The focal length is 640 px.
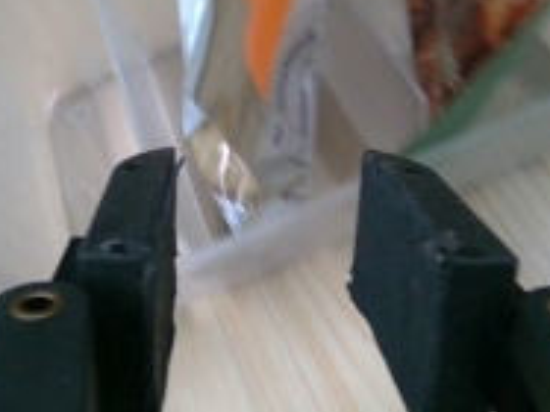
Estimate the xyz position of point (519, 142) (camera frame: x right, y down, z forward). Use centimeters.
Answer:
(7.9, -2.1, 21.8)

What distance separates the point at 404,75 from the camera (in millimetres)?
268

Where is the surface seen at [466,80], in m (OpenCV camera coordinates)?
(0.057, -0.038, 0.196)

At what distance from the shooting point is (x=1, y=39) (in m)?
0.254

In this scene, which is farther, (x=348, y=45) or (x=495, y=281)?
(x=348, y=45)

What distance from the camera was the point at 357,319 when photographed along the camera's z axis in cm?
22.8

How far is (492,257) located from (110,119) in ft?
0.776

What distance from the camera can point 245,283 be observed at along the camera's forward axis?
0.241 metres

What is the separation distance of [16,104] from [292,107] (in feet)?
0.450

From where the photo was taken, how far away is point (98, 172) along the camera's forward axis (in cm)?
27.4

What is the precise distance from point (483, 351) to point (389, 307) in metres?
0.017

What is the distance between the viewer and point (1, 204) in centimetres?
22.0

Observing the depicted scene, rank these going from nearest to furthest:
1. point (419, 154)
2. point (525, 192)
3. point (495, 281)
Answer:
1. point (495, 281)
2. point (419, 154)
3. point (525, 192)

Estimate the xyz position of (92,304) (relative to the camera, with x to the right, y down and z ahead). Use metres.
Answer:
(-0.021, 0.011, 0.072)

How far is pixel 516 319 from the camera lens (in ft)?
0.249

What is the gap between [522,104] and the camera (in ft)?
0.835

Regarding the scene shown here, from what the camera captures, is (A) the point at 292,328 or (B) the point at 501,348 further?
(A) the point at 292,328

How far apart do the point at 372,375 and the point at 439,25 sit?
0.401 feet

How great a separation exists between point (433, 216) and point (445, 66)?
5.60 inches

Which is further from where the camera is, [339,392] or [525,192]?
[525,192]

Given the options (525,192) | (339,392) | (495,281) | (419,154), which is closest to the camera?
(495,281)

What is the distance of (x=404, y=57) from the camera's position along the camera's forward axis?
0.892 feet
